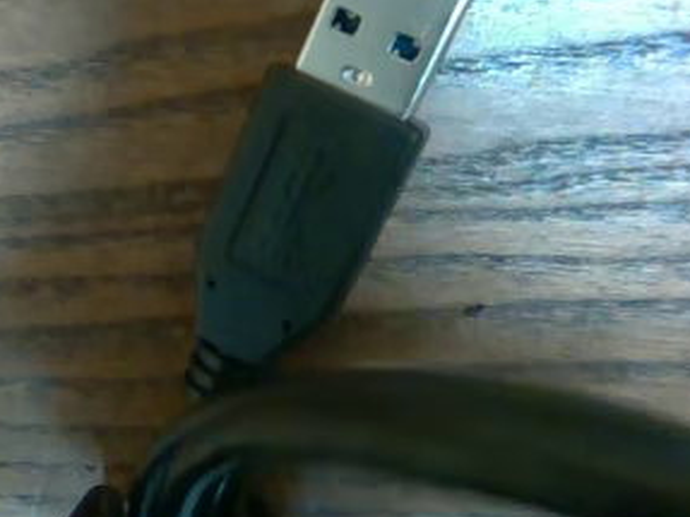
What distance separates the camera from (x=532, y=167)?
0.086 m

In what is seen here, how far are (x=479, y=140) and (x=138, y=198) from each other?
0.121ft

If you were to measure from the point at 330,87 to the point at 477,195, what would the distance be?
20mm

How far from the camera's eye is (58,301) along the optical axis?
0.087 m

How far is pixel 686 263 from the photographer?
9.0cm

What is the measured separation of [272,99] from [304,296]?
2.1cm

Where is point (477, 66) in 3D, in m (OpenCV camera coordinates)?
(0.013, -0.020, 0.083)

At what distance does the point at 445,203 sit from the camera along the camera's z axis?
0.087 m

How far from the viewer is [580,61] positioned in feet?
0.275

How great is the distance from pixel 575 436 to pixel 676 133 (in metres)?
0.034

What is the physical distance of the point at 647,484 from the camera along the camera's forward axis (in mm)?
96

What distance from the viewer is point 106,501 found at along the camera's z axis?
85 mm

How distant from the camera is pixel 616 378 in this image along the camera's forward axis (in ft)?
0.307

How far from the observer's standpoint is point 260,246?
3.24 inches

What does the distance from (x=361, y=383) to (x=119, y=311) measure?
29 mm

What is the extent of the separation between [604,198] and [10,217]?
6.4 centimetres

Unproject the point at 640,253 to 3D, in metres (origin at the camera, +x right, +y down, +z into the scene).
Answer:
(0.030, -0.001, 0.090)

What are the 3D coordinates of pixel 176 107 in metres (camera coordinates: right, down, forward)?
(-0.018, -0.016, 0.082)
